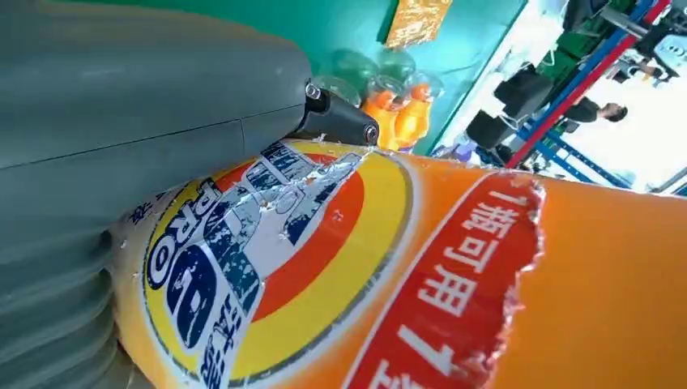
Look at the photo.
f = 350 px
Q: i need the depth for the surface at x=336, y=74
A: From the viewpoint of this photo, the surface at x=336, y=74 is 40.0 centimetres away.
